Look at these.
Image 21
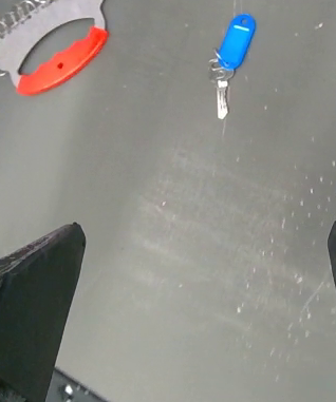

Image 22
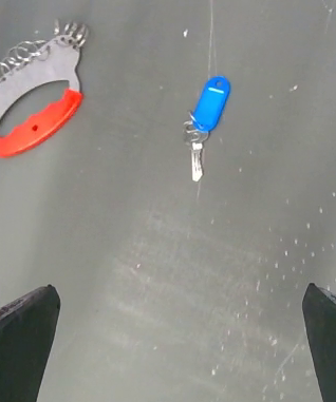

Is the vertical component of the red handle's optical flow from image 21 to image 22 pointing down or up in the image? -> Down
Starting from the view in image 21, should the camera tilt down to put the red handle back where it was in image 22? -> No
